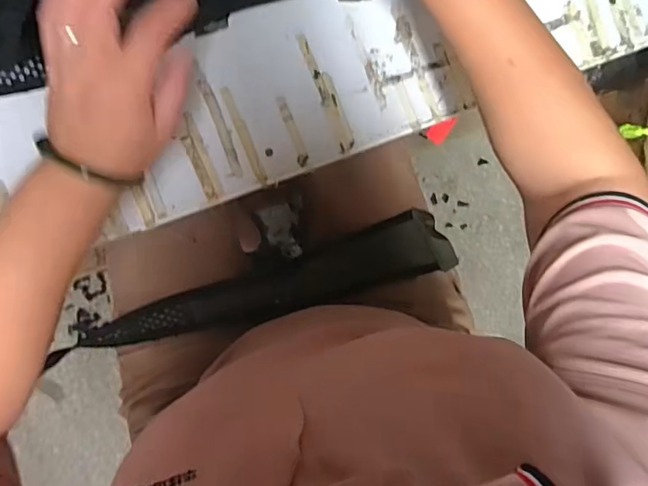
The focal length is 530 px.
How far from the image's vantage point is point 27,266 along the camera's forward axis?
35.6 centimetres

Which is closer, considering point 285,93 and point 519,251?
point 285,93

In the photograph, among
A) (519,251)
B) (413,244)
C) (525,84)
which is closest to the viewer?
(525,84)

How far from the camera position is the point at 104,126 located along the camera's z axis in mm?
345

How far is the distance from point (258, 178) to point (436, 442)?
0.333 metres

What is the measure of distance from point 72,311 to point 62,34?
101.5 centimetres

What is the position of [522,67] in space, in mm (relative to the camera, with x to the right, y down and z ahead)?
(138, -122, 359)

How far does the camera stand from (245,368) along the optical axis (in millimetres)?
397

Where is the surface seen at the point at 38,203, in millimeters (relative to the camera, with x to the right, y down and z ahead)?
(-183, -25, 356)

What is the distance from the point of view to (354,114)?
1.756 feet

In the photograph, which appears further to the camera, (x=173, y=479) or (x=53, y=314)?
(x=53, y=314)

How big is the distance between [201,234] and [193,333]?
0.364 feet

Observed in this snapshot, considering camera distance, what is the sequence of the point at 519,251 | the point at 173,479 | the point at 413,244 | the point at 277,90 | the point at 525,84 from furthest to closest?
the point at 519,251 → the point at 413,244 → the point at 277,90 → the point at 525,84 → the point at 173,479

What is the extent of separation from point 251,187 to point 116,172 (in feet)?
0.594

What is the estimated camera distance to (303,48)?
527 mm

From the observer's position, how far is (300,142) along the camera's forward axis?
532mm

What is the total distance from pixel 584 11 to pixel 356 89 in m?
0.259

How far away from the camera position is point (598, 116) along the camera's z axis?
34.5 centimetres

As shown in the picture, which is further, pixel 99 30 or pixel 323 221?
pixel 323 221

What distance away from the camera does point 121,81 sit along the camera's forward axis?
340mm

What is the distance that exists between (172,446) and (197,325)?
9.96 inches

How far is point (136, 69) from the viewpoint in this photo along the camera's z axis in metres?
0.343

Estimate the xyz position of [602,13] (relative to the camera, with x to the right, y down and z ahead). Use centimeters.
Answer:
(29.7, -24.4, 54.2)
